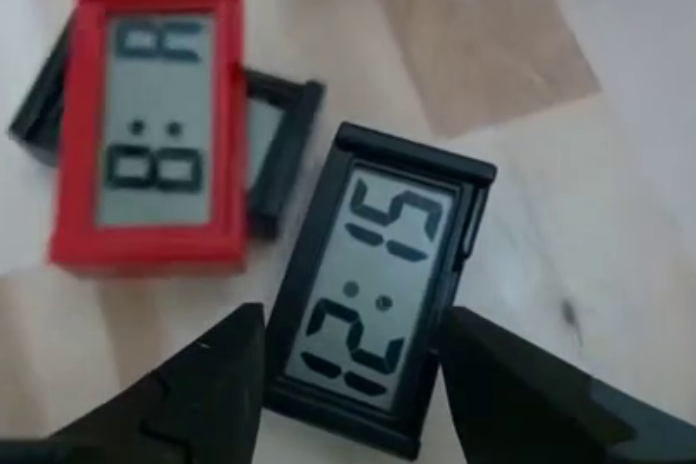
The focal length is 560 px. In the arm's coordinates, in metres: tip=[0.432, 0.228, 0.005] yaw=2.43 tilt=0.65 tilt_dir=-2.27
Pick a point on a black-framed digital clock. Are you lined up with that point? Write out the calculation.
Black-framed digital clock: pixel (373, 290)
Where the gripper would land if it went straight down: (351, 329)
Offset right in the image ~ 0.004 m
Offset up in the image ~ 0.007 m
Image right, in the arm's axes = (cos(yaw), sin(yaw)) = (cos(2.43), sin(2.43)) = (-0.757, 0.653)
Image up, in the arm's axes = (-sin(yaw), cos(yaw)) = (-0.653, -0.757)
Move = offset right * image right + offset up * image up = 0.004 * (-0.757, 0.653) + 0.007 * (-0.653, -0.757) = (-0.008, -0.003) m
Target = tip + move = (0.432, 0.228) + (-0.008, -0.003) = (0.424, 0.225) m
Length of the move = sqrt((-0.008)**2 + (-0.003)**2) = 0.009 m
Lined up (within 0.02 m)? 0.009 < 0.02, so yes
